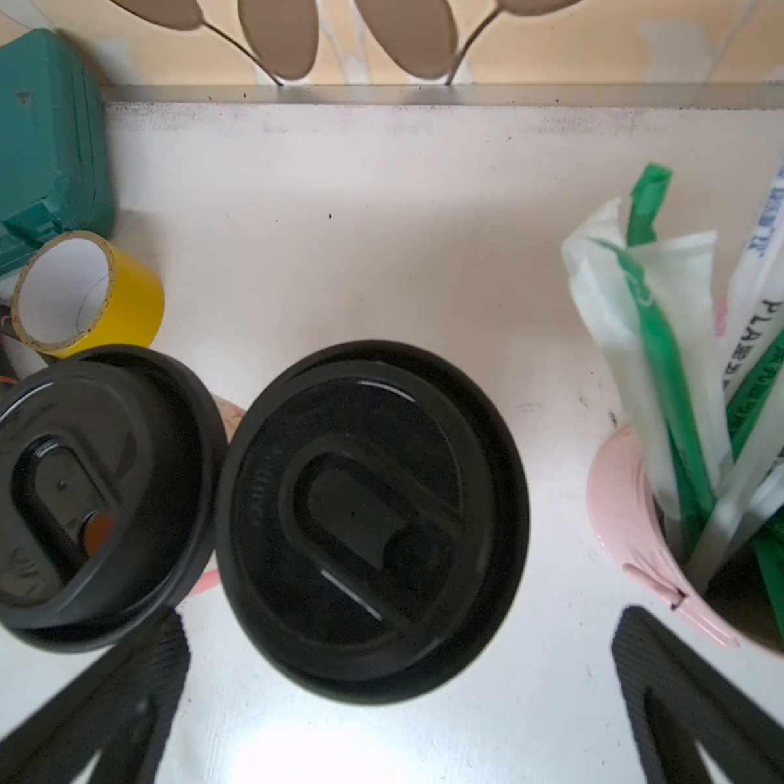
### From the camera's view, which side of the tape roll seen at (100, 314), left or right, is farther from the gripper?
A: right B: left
B

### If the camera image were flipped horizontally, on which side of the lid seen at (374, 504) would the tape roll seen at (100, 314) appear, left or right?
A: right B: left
A

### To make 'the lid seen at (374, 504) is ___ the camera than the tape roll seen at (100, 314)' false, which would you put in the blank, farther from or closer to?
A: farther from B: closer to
A

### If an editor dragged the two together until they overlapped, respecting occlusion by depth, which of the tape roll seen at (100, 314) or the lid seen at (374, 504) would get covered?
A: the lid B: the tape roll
B

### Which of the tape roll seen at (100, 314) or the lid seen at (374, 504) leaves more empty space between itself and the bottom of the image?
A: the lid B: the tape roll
B

